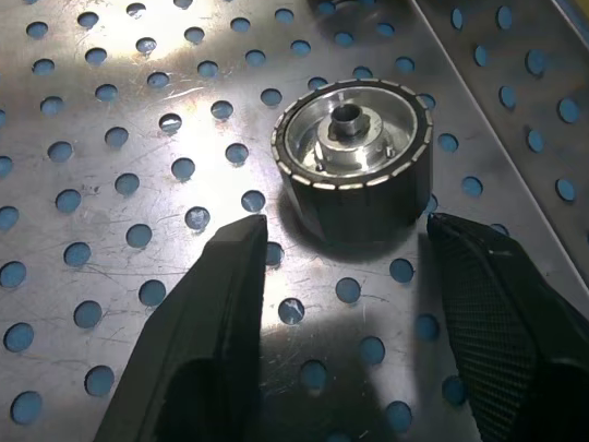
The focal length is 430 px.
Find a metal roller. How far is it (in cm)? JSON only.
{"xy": [351, 144], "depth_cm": 10.0}
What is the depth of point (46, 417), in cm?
9.1
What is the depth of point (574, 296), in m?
0.105
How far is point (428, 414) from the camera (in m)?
0.095
